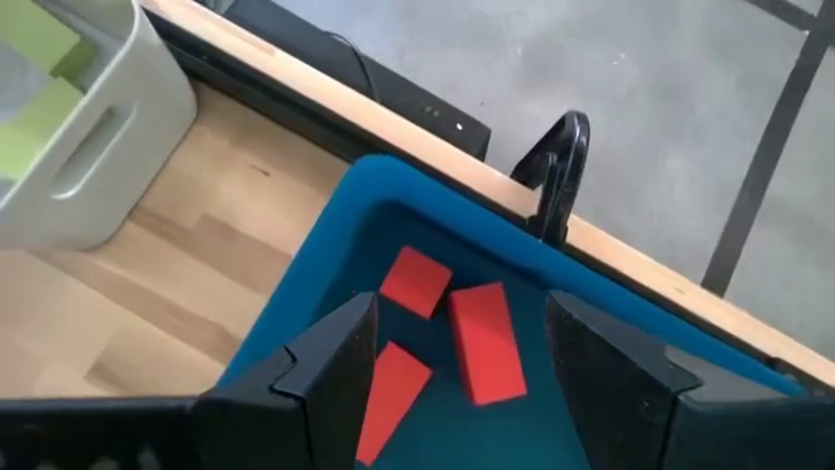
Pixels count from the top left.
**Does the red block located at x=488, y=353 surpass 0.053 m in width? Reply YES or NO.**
NO

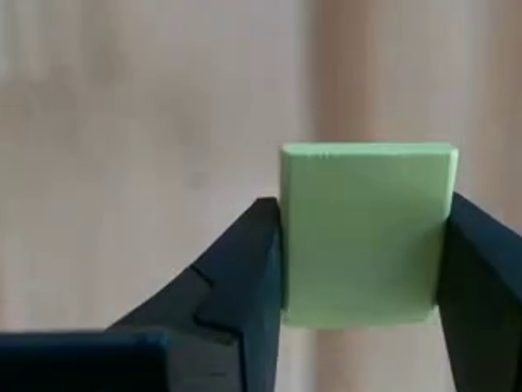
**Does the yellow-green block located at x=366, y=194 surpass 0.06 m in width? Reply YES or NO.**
NO

